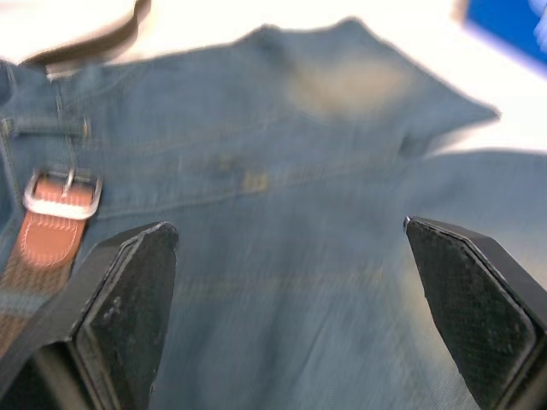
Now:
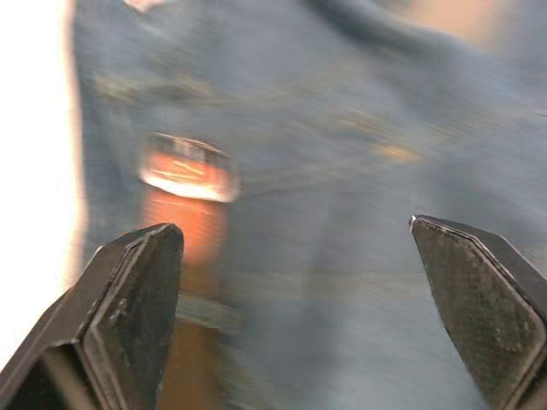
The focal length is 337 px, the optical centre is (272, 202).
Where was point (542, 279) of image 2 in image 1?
on the gripper
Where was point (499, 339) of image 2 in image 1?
on the gripper
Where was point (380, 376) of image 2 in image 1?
hidden
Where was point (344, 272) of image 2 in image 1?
hidden
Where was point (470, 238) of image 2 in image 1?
on the gripper
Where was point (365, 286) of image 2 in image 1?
hidden
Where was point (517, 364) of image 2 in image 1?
on the gripper
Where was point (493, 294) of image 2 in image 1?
on the gripper
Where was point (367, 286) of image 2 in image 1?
hidden
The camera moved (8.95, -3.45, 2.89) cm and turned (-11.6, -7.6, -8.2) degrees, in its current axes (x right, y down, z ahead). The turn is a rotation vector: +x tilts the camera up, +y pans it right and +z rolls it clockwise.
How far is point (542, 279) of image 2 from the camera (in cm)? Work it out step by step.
In image 1: it moves with the camera, so can't triangulate
Depth ≈ 6.3 cm
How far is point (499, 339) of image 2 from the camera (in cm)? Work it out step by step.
In image 1: it moves with the camera, so can't triangulate
Depth ≈ 6.5 cm
